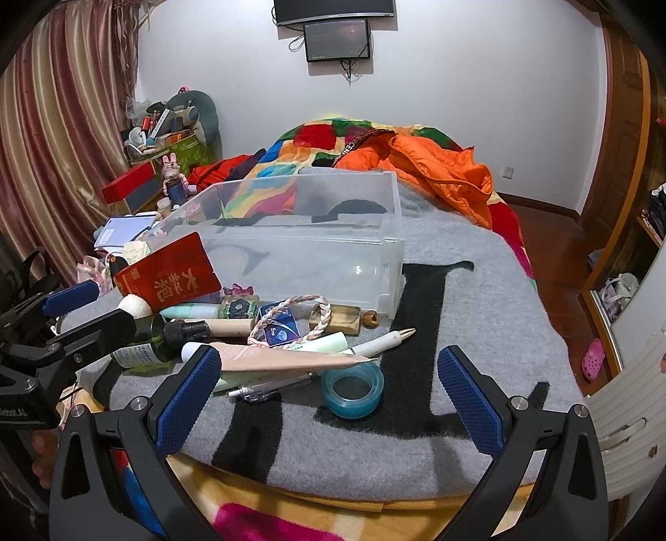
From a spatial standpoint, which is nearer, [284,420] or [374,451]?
[374,451]

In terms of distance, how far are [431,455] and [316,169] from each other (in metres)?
0.478

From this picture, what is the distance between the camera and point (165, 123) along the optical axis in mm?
1358

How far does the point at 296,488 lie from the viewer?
4.22 inches

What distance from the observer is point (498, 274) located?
0.238 metres

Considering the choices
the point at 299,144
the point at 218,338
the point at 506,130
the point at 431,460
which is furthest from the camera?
the point at 506,130

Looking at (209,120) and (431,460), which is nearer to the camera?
(431,460)

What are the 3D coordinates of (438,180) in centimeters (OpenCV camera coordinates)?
(20.6, -17.9, 42.5)

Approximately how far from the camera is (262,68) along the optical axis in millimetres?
1286

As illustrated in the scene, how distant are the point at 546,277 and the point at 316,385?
4.936 ft

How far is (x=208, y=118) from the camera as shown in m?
1.467

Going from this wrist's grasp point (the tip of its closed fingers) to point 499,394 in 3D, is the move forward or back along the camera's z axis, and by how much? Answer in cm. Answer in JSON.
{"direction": "back", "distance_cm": 6.3}

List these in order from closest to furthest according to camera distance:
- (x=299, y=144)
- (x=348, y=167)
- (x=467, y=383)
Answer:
(x=467, y=383) < (x=348, y=167) < (x=299, y=144)

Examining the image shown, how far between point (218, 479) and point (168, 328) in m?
0.121

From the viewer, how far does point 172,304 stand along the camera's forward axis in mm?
215

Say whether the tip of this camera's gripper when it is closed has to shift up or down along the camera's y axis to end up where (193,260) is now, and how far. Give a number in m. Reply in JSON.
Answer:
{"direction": "up", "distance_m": 0.050}

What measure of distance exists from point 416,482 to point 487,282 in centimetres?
20.4

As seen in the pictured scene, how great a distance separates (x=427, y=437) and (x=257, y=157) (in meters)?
1.203

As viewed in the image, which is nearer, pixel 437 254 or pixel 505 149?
pixel 437 254

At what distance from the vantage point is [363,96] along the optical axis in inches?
54.10

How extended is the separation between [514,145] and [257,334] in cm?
205.7

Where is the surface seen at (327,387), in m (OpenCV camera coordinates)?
(0.000, 0.070, 0.152)

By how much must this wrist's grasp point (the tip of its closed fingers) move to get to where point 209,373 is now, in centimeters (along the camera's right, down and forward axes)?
(-5.1, 0.4, -3.5)

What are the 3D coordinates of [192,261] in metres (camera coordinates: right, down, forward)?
(-0.113, -0.012, 0.194)

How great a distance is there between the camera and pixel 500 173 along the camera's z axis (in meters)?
1.503

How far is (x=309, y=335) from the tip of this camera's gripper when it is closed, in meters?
0.063

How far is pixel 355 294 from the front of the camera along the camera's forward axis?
20.9 cm
